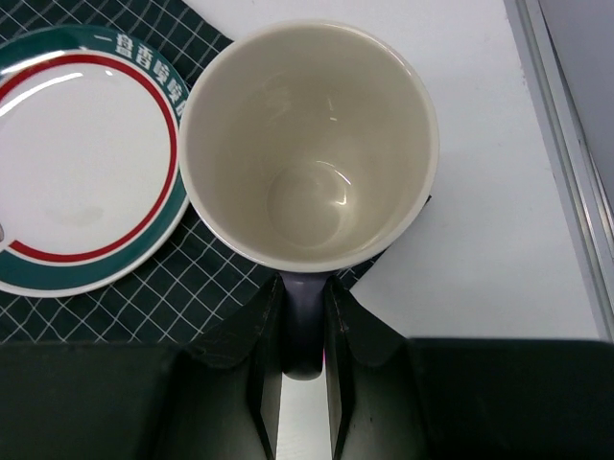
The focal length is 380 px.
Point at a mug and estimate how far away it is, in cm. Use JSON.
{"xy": [310, 139], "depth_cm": 16.1}
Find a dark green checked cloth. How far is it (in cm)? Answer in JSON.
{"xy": [195, 282], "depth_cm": 26.0}
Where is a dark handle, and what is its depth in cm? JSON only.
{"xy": [301, 345], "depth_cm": 12.3}
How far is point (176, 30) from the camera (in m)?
0.29
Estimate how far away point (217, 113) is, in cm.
12.6
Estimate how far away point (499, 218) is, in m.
0.27
